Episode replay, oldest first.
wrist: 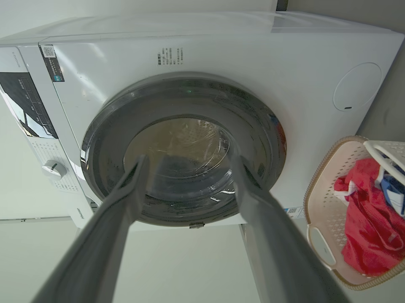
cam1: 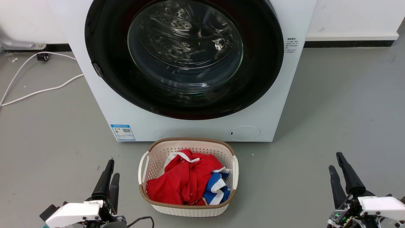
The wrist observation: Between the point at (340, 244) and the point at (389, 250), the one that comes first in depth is the point at (389, 250).
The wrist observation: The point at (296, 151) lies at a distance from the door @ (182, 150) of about 30 centimetres.
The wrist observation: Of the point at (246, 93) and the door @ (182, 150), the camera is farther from the door @ (182, 150).
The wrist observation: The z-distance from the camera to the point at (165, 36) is 35 centimetres.
